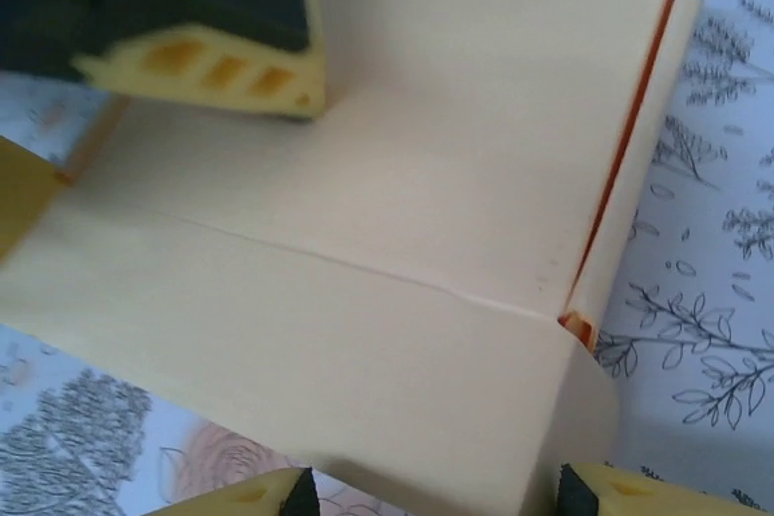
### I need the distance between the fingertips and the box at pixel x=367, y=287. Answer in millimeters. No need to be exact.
roughly 41 mm

